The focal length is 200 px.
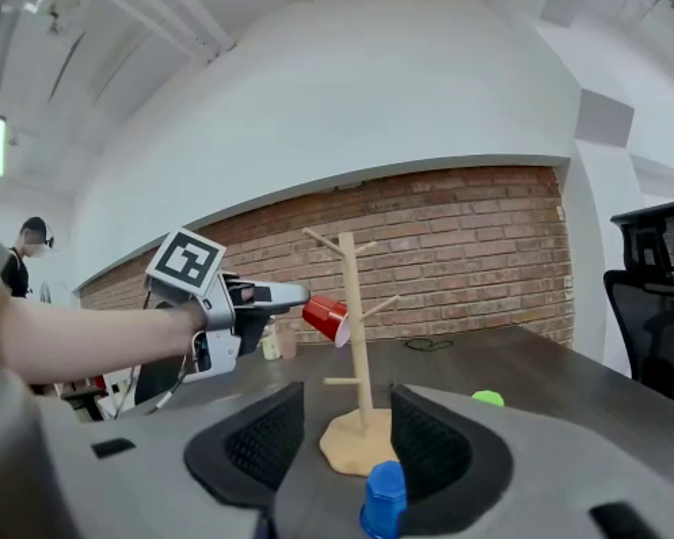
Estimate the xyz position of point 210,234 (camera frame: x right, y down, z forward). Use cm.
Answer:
(-73.9, -21.4, 109.3)

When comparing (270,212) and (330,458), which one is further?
(270,212)

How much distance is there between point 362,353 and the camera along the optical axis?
0.281 meters

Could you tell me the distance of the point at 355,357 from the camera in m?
0.282

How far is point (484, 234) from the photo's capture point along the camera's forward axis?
2.367 ft

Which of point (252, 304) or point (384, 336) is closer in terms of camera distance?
point (252, 304)

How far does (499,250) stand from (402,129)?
2.027 ft

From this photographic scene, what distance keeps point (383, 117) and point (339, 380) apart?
2.960ft

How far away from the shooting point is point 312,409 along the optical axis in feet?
1.272

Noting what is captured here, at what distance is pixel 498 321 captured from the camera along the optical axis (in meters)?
0.691

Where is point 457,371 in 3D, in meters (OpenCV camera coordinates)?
(0.316, 0.263, 0.446)

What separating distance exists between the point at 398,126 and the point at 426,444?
2.983ft

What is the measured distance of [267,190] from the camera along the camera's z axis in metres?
0.832

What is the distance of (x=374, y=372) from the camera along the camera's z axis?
1.742 ft

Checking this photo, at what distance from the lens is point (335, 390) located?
0.463m

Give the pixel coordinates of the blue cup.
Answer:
(383, 501)

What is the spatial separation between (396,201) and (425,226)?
0.157m

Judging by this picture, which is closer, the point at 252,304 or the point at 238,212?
the point at 252,304
